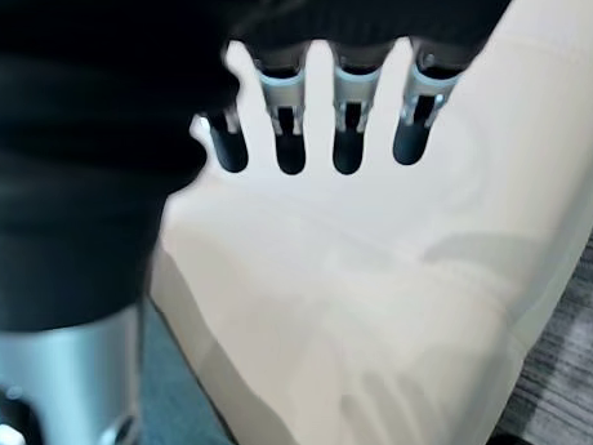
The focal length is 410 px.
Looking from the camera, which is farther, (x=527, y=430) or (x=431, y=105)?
(x=527, y=430)

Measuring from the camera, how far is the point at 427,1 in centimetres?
6.9

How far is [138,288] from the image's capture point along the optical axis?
0.072 metres

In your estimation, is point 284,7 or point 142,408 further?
point 142,408

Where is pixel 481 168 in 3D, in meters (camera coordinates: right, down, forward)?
(0.138, -0.040, 0.296)

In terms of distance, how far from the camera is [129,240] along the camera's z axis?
6.5 centimetres

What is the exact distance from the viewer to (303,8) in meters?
0.068

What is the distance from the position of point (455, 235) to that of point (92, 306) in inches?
10.54

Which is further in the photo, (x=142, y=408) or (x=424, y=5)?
(x=142, y=408)

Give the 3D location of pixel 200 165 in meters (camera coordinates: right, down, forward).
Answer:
(-0.015, -0.009, 0.065)

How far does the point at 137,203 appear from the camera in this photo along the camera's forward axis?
61 mm

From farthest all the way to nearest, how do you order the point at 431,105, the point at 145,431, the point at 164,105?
the point at 145,431, the point at 431,105, the point at 164,105

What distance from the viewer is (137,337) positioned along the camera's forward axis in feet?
0.256

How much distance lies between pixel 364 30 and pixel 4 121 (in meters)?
0.057

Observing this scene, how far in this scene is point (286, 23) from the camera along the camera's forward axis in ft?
0.234

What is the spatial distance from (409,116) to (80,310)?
0.388ft

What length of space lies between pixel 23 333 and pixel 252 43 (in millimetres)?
63

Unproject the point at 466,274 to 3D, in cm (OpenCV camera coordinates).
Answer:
(12.0, 3.6, 28.0)

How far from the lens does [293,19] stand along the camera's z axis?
0.070 metres

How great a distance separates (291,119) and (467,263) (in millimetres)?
192

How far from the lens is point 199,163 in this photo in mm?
65

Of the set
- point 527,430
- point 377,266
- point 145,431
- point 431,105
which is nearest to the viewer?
point 431,105
